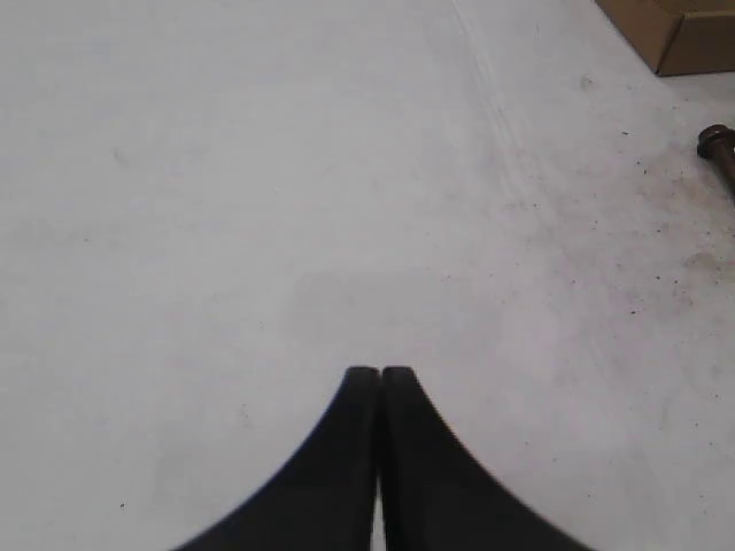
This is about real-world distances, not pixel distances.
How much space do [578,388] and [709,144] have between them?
0.542ft

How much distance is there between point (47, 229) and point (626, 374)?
10.51 inches

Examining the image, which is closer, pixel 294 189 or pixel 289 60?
pixel 294 189

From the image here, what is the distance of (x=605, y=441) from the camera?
20.3 cm

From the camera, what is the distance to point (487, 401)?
21.3cm

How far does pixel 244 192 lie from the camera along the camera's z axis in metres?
0.29

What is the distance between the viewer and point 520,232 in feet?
0.89

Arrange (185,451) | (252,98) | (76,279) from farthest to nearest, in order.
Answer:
(252,98) → (76,279) → (185,451)

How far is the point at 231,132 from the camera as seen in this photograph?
0.33m

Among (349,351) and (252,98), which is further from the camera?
(252,98)

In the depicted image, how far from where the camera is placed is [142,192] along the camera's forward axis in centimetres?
29.4

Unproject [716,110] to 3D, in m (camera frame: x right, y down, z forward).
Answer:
(0.203, -0.082, 0.335)

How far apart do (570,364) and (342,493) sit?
0.569 feet

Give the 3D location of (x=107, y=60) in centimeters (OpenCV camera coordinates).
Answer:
(-17.4, -12.7, 38.2)

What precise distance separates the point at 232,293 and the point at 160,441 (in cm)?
6.8

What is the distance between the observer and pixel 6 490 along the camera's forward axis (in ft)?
0.64

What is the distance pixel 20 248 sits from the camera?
0.879ft

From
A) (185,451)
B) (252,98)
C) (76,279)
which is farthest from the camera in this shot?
(252,98)

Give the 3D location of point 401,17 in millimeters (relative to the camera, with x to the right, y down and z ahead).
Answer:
(24, -171, 417)

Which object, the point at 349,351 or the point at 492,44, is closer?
the point at 349,351

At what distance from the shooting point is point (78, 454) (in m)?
0.20

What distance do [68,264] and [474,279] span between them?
0.606 feet

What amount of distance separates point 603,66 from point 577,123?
0.07 metres
